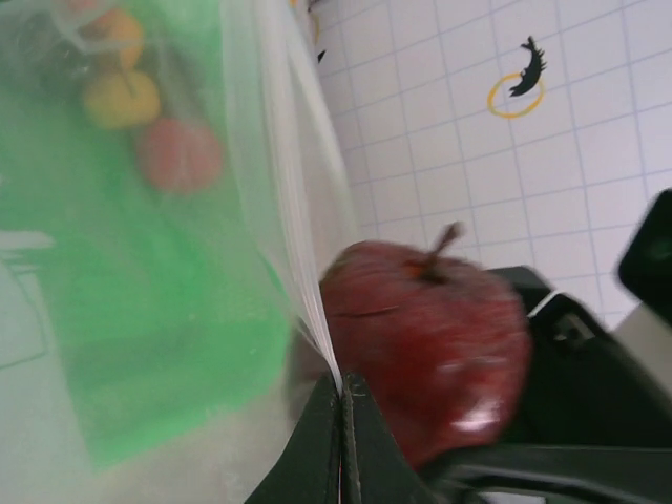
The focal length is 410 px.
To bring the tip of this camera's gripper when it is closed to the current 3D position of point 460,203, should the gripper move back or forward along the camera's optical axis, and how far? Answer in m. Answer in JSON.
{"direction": "forward", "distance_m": 0.595}

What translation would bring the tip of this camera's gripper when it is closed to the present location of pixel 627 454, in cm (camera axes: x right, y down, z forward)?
(7.8, 2.1, 1.5)

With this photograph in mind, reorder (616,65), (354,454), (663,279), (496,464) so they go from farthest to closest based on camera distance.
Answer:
1. (616,65)
2. (663,279)
3. (496,464)
4. (354,454)

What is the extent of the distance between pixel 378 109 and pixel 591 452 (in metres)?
0.706

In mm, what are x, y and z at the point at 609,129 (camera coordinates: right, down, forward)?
(388, -176, 575)

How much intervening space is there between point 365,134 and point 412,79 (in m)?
0.124

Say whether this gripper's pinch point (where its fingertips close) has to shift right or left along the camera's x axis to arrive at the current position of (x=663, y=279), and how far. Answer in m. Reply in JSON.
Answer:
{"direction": "right", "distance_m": 0.119}

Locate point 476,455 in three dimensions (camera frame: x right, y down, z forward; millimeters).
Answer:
(37, 52, 106)

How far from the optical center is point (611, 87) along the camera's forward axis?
1.863 ft

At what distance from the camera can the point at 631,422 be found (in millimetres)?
140

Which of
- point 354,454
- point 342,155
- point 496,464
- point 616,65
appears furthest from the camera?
point 342,155

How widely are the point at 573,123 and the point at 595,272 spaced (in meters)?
0.222

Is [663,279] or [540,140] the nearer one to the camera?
[663,279]

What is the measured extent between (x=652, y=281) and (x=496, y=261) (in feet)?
1.776

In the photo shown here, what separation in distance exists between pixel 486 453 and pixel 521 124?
631 millimetres

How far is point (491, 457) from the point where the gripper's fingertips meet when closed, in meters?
0.046

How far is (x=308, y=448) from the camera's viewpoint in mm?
63

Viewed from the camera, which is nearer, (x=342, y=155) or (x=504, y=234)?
(x=504, y=234)

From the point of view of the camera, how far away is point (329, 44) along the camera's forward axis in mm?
776

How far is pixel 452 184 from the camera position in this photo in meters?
0.694

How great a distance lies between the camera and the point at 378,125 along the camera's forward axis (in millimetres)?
746

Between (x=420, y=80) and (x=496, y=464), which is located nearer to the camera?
(x=496, y=464)

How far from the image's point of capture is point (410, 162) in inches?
28.56

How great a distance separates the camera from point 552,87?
60.4 centimetres

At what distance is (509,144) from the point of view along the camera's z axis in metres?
0.642

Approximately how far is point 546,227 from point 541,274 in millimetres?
75

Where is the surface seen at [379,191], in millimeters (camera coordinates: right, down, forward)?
(83, -115, 761)
